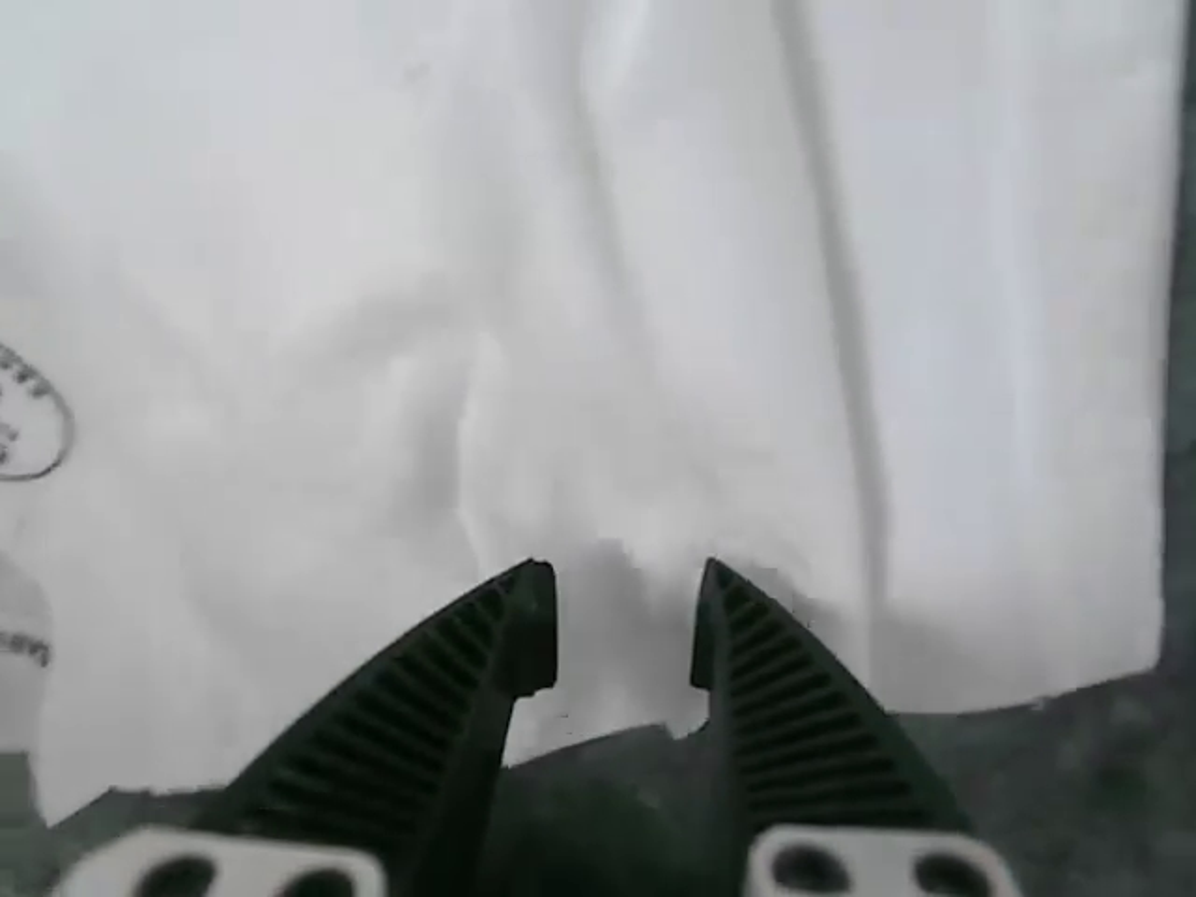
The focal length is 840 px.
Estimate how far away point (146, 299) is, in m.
0.13
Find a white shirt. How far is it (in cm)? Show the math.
Position in the image: (563, 281)
Opposite edges: (70, 412), (1159, 412)
Apparent size = 1159 - 70 = 1089 px
True size ≈ 16.8 cm
Depth = focal length × true size / apparent size = 840 × 16.8 / 1089 = 13.0 cm
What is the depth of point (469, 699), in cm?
9.8
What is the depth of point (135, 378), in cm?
13.8
